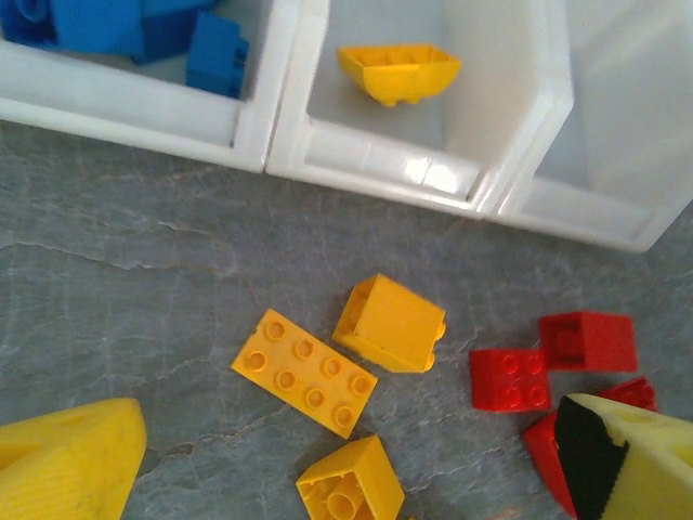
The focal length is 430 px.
To line up sideways with the yellow-orange lego near [283, 358], should the gripper move to the left or to the right?
left
With respect to the picture, does the yellow-orange lego near [283, 358] head down or up to reach the yellow brick near [350, 484]?
down
